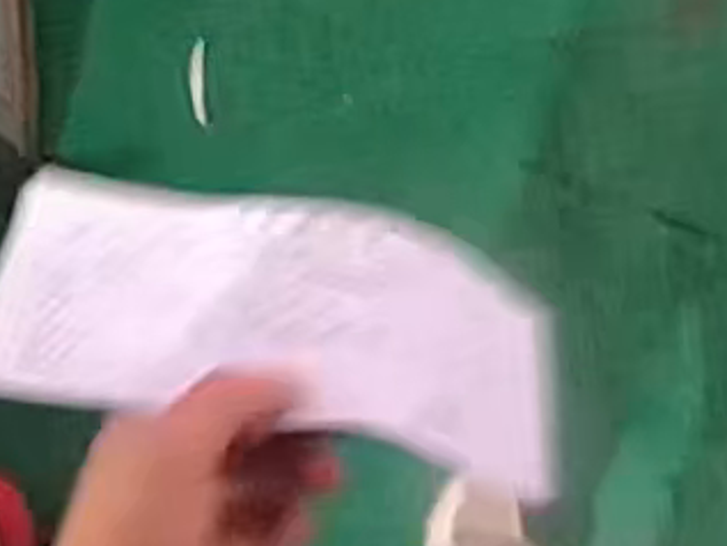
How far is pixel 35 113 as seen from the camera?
1.464 metres

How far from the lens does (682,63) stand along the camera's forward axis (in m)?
1.512

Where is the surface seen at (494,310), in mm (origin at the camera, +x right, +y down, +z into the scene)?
(48, 14, 505)

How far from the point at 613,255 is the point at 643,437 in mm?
189

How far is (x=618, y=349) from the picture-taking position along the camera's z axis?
1.416 metres

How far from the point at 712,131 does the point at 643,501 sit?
0.416 m

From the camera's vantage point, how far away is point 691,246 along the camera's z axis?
1397 millimetres

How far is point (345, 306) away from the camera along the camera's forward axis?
47.6 cm

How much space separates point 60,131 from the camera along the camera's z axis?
4.858 feet

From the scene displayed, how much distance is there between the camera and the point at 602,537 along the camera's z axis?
1403 mm

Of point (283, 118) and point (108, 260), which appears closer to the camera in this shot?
point (108, 260)

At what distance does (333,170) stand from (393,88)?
0.361ft

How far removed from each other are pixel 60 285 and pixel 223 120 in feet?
3.348

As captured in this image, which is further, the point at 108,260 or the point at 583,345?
the point at 583,345

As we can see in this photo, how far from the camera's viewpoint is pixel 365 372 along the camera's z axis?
0.460 metres

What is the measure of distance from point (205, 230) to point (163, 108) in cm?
101.6

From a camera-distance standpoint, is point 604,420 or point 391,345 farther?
point 604,420

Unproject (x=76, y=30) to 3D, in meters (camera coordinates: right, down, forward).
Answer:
(-0.318, -0.268, 1.493)

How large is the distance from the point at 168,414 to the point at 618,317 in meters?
1.042

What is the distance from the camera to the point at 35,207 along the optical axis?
0.495 metres

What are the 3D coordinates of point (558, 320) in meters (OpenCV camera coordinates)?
(0.203, 0.050, 1.433)
